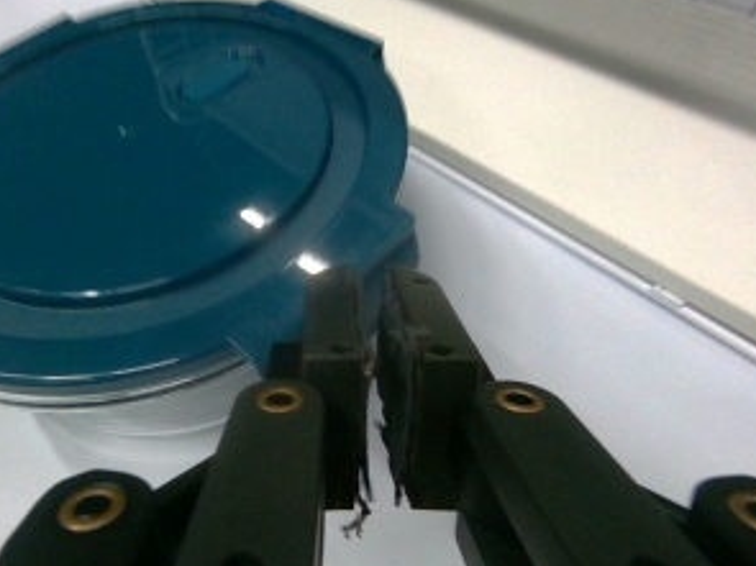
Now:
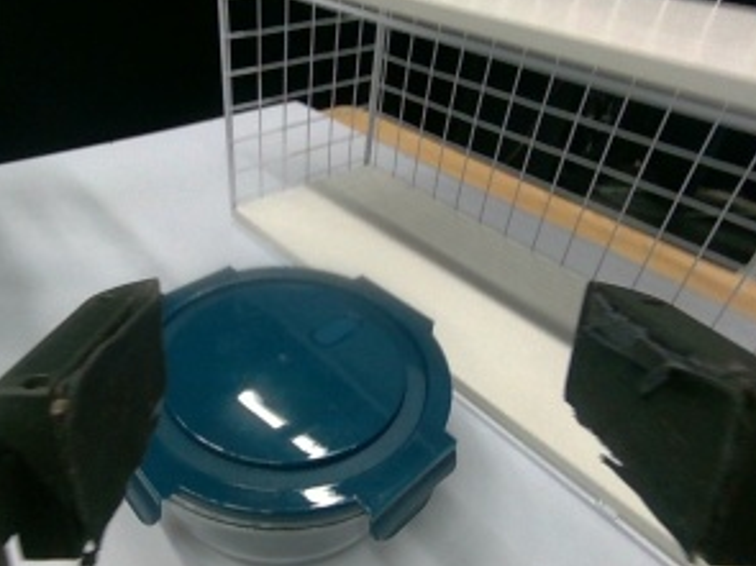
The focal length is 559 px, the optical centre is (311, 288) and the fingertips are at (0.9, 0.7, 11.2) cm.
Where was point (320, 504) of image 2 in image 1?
[166, 356]
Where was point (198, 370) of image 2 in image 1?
out of view
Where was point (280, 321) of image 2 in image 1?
[129, 78]
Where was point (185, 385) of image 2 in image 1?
out of view
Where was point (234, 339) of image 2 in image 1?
[51, 116]
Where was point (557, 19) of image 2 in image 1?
out of view
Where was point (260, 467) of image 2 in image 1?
[69, 304]
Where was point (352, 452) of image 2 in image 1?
[239, 251]
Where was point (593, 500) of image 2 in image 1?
[646, 286]
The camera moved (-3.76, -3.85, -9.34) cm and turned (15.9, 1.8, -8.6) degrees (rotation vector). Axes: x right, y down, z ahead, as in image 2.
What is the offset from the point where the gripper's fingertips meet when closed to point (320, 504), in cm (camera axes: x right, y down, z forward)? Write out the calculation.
Match in image 1: (166, 356)
Lens distortion: small
Corrected for the turn = (166, 356) rotated by (-15.9, -1.8, 8.6) degrees = (114, 498)
Disparity in x = 114 − 320 = -206 px
Pixels from centre = 114 − 311 = -197 px
Depth = (focal length × move right − pixels from centre × move ahead) ÷ disparity = (559 × (-3.76) − (-197) × (-9.34)) ÷ (-206) = (-2101.84 − 1839.98) ÷ (-206) = -3941.82 ÷ (-206) = 19.1 cm
Right of the camera = (x − centre x) × depth ÷ focal length = (320 − 311) × 19.1 ÷ 559 = 0.3 cm
Down from the camera = (y − centre y) × depth ÷ focal length = (504 − 288) × 19.1 ÷ 559 = 7.4 cm
Offset = (right, down, depth) − fingertips = (0.3, 7.4, 19.1) − (0.9, 0.7, 11.2) = (-0.6, 6.7, 7.9) cm
Between the fingers? no
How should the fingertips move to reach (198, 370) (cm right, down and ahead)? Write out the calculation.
Match in image 1: out of view, so can't triangulate
Depth ≈ 23.9 cm
Right of the camera = (x − centre x) × depth ÷ focal length = (198 − 311) × 23.9 ÷ 559 = -4.8 cm
Down from the camera = (y − centre y) × depth ÷ focal length = (370 − 288) × 23.9 ÷ 559 = 3.5 cm
Offset = (right, down, depth) − fingertips = (-4.8, 3.5, 23.9) − (0.9, 0.7, 11.2) = (-5.7, 2.8, 12.7) cm
Between the fingers? no
